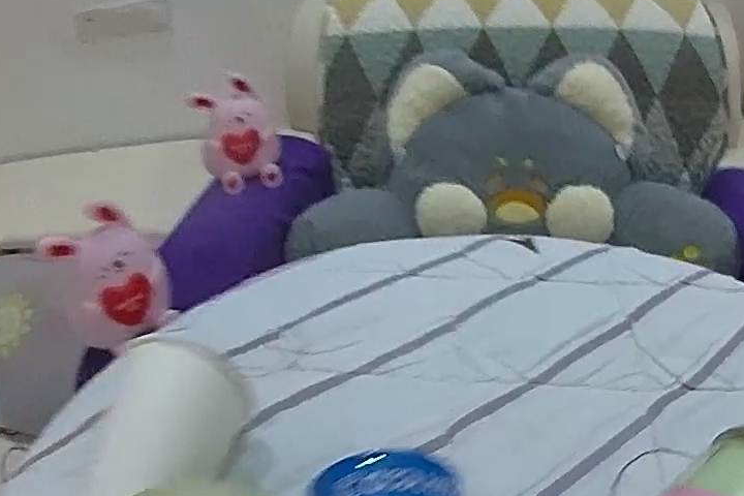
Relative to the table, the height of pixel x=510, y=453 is 0 inches.
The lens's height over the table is 10 inches.
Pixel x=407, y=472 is 2 inches above the table.
